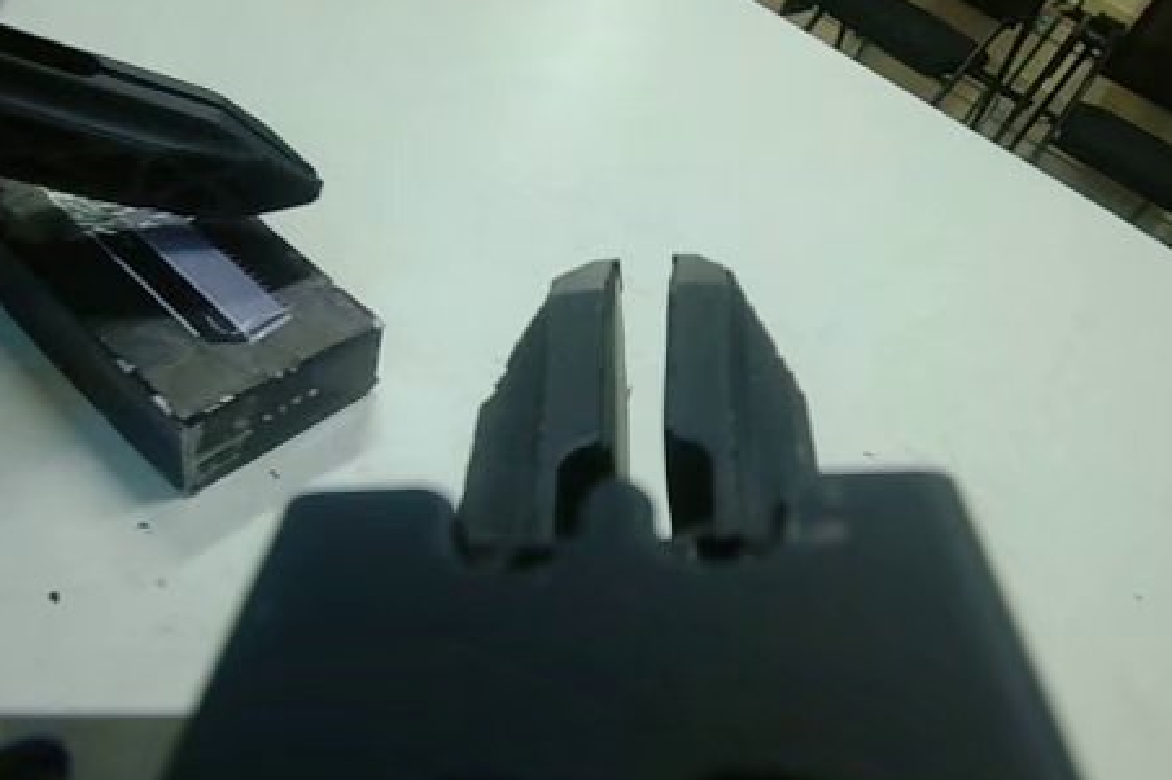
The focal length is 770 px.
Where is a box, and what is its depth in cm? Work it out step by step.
Location: (208, 340)
Opposite edges: (79, 386), (244, 221)
Apparent span = √((244 - 79)² + (386 - 221)²) = 233 px
Real span ≈ 5.8 cm
Distance from the camera = focal length × real span / apparent span = 770 × 5.8 / 233 = 19.2 cm
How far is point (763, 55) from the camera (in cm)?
55.6
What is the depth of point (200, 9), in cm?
33.9
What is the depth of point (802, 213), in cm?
39.2
